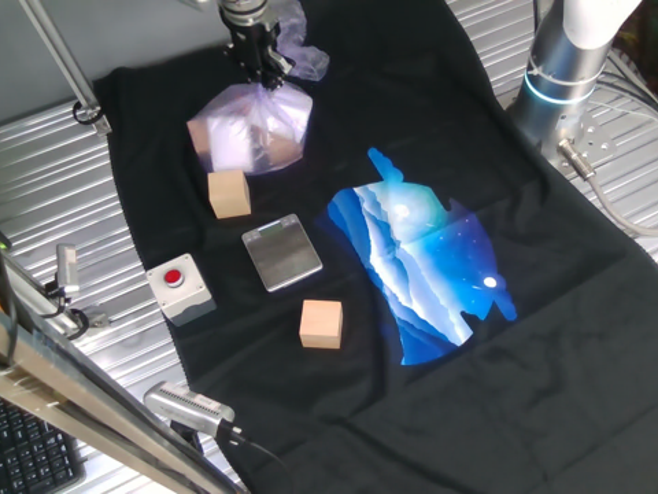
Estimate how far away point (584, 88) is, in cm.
106.5
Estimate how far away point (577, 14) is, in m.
0.91
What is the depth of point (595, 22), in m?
0.93
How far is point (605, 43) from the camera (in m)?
0.98
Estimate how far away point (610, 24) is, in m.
0.94
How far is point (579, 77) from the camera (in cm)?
103.1
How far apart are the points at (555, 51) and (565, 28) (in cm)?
5.2
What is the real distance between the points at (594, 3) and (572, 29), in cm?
5.8
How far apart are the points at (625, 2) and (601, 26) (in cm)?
4.8
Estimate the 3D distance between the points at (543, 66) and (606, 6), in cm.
15.7
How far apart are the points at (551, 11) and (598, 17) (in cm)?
8.3
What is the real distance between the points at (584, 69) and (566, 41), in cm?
6.8
